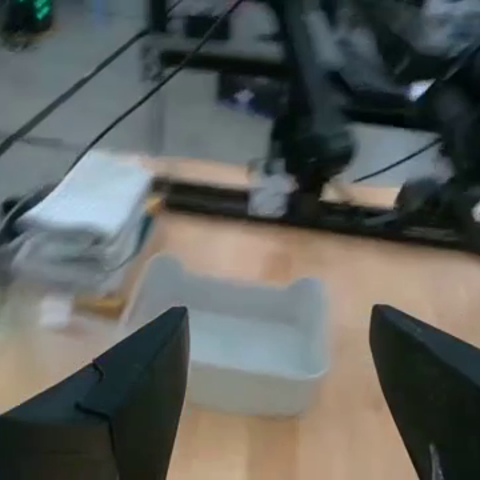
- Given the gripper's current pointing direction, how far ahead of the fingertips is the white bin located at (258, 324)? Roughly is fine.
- About 36 centimeters, forward only.
